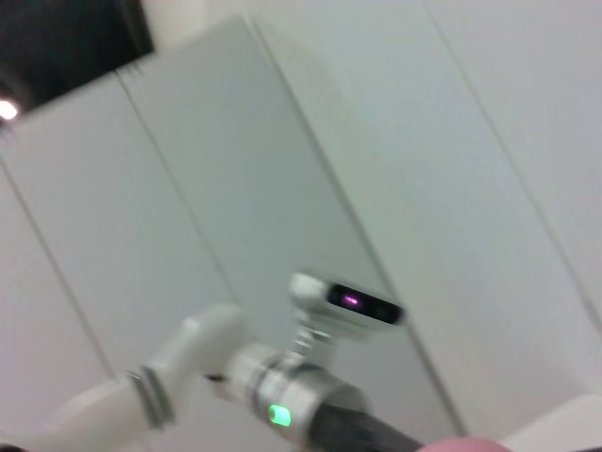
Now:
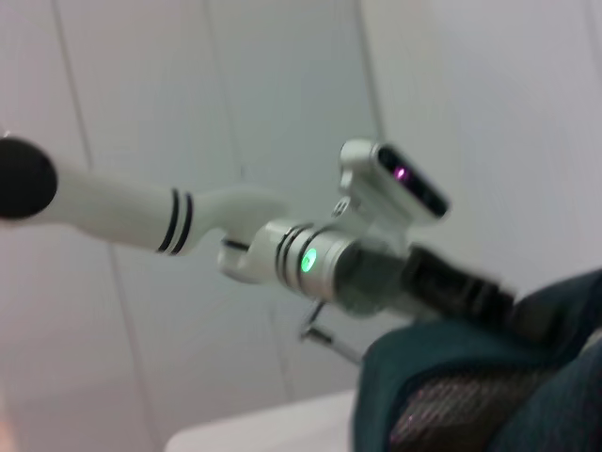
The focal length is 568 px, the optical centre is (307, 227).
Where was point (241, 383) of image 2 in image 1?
out of view
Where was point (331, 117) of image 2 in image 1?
[302, 211]
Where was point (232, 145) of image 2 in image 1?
[218, 265]
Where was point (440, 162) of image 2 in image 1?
[411, 242]
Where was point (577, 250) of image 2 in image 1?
[553, 323]
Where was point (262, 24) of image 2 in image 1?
[213, 147]
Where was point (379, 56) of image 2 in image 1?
[327, 149]
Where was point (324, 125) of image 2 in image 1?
[297, 221]
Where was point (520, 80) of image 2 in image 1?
[452, 177]
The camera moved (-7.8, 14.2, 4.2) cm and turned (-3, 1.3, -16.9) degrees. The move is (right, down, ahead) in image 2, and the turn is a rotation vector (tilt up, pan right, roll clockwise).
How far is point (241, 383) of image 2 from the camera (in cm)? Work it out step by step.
Same point in image 1: out of view, so can't triangulate
Estimated depth ≈ 135.0 cm
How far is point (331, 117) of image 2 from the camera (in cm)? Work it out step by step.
Same point in image 1: (302, 211)
Lens distortion: small
Corrected for the turn = (302, 211) rotated by (3, -1.3, 16.9) degrees = (299, 179)
Disparity in y = 179 - 117 = 62 px
Pixels from centre = 179 - 227 = -48 px
Depth = (focal length · move down - pixels from centre · move ahead) / disparity = (568 · 14.2 - (-48) · 4.2) / 62 = (8065.6 - (-201.6)) / 62 = 8267.2 / 62 = 133.3 cm
